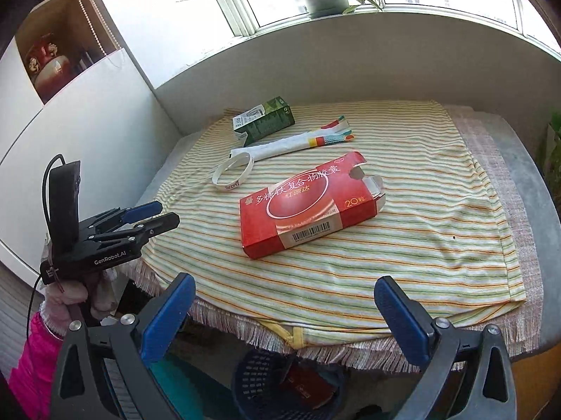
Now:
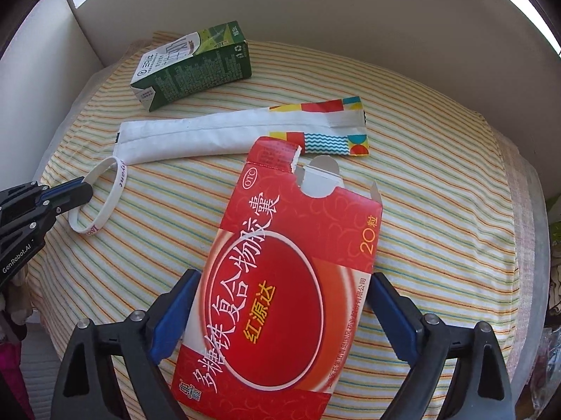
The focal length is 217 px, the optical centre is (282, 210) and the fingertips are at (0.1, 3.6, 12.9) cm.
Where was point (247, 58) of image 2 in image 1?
[291, 113]
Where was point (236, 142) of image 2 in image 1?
[295, 146]
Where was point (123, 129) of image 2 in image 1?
[234, 151]
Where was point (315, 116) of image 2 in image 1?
[327, 129]
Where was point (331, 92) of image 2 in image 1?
[334, 120]
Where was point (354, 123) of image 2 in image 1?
[344, 127]
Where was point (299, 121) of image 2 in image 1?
[321, 133]
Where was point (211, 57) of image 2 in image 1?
[274, 114]
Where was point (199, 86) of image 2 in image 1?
[269, 130]
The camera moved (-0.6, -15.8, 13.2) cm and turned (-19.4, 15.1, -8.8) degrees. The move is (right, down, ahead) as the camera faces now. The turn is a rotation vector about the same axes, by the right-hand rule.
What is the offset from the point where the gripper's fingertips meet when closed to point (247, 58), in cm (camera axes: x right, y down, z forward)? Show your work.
Same point in image 1: (291, 113)
Lens distortion: too large to triangulate
Estimated depth ≈ 15.0 cm
Right of the camera ≈ -3.0 cm
Down from the camera ≈ -13.0 cm
Offset = (right, down, depth) - fingertips = (-3.0, -13.0, 15.0) - (0.1, 3.6, 12.9) = (-3.1, -16.6, 2.1) cm
Would the fingertips close on that exact spot? no
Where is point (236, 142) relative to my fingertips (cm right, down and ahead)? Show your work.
Same point in image 1: (295, 146)
Lens distortion: small
Without the rotation = (295, 146) rotated by (19.4, -15.1, 8.8) degrees = (252, 50)
Parallax in y = 50 - 142 = -92 px
Pixels from centre = 50 - 210 = -160 px
Depth = (focal length · move down - pixels from centre · move ahead) / parallax = (217 · (-15.8) - (-160) · 13.2) / (-92) = (-3428.6 - (-2112)) / (-92) = -1316.6 / (-92) = 14.3 cm
Right of the camera ≈ -3.2 cm
Down from the camera ≈ -4.7 cm
Offset = (right, down, depth) - fingertips = (-3.2, -4.7, 14.3) - (0.1, 3.6, 12.9) = (-3.3, -8.3, 1.4) cm
Would the fingertips close on that exact spot? no
